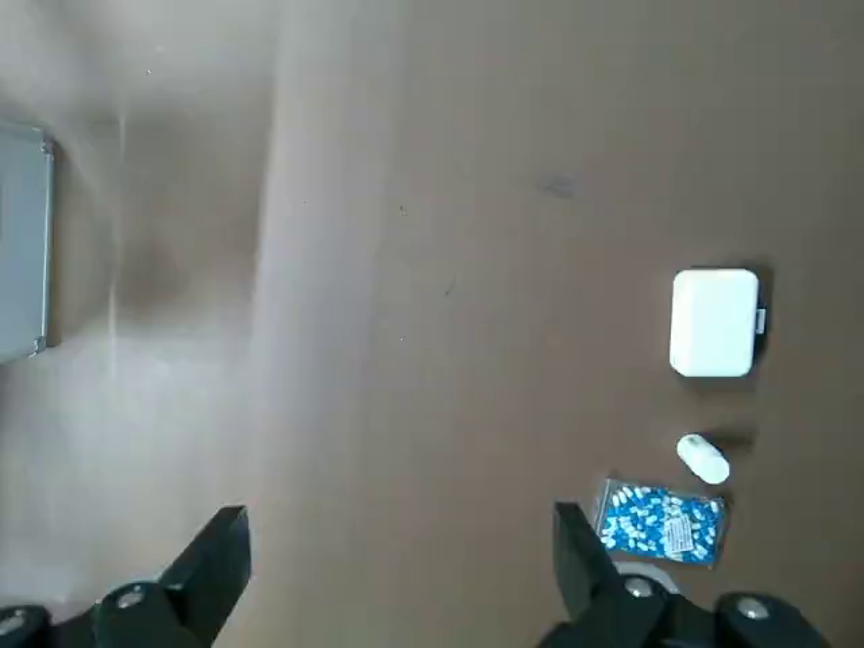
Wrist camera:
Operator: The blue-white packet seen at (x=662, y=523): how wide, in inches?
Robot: I'd say 3.3 inches.
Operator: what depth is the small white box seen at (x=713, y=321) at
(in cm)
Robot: The small white box seen at (x=713, y=321) sits about 51.7 centimetres away.
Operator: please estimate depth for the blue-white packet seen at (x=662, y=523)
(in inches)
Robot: About 22.8 inches.
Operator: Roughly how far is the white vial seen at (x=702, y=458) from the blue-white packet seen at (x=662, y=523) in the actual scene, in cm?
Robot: They're about 9.9 centimetres apart.
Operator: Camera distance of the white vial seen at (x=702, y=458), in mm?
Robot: Depth: 532 millimetres.
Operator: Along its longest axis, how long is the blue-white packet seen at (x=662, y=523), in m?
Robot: Around 0.143 metres long.
